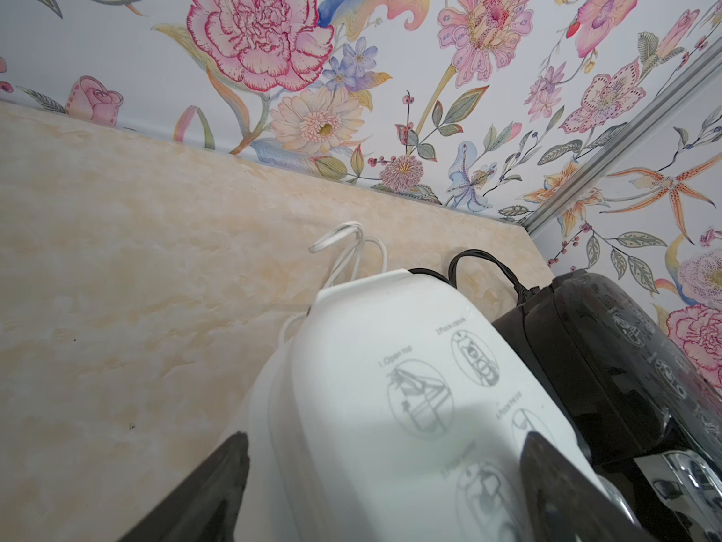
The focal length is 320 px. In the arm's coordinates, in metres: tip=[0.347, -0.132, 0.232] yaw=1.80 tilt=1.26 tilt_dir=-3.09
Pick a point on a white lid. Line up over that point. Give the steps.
White lid: at (393, 370)
Where the gripper would land: (386, 452)
Offset right in the picture ≈ -0.005 m, ignoring height (the point only appears right of the landing spot because of the viewpoint)
Offset up in the picture ≈ 0.017 m
Picture right, in the arm's axes = (cos(yaw), sin(yaw)) = (cos(1.80), sin(1.80)) = (-0.227, 0.974)
Picture up, in the arm's axes = (-sin(yaw), cos(yaw)) = (-0.974, -0.227)
Move = offset right * picture right + offset up * picture up = -0.005 * (-0.227, 0.974) + 0.017 * (-0.974, -0.227) = (-0.015, -0.009) m
Goal = tip + move = (0.347, -0.132) + (-0.015, -0.009) = (0.332, -0.141) m
Length of the move = sqrt((-0.015)^2 + (-0.009)^2) = 0.017 m
Lined up before the move (within 0.02 m)? 0.017 < 0.02, so yes
